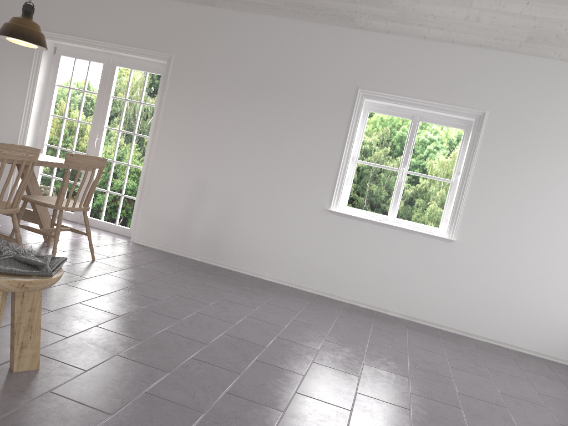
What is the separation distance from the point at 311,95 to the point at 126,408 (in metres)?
3.61

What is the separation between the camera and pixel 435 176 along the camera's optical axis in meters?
4.87

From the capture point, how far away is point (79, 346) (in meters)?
2.54

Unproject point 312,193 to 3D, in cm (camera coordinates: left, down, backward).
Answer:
(-28, -19, -495)

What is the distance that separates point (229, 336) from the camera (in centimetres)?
319

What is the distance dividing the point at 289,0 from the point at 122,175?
8.74ft

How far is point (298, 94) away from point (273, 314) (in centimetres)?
228

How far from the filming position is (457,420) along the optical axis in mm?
2706

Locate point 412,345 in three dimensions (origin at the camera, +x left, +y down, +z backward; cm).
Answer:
(-103, 106, -394)

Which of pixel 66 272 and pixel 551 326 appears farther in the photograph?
pixel 551 326

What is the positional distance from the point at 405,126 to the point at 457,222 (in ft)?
3.56

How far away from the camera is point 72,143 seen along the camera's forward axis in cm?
582

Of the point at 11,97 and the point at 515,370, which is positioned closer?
the point at 515,370

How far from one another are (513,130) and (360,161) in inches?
56.6

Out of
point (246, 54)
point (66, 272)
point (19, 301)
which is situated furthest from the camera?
point (246, 54)

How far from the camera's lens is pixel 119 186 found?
5.69 m

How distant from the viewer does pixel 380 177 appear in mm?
4994

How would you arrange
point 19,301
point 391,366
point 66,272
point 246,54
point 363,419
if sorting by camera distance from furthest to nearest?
point 246,54
point 66,272
point 391,366
point 363,419
point 19,301

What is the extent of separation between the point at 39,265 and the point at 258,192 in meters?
3.12

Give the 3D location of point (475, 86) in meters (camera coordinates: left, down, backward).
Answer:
(-1.78, -1.18, -4.57)

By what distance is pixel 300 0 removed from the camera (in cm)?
474

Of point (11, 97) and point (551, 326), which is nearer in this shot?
point (551, 326)

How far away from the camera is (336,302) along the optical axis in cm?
479
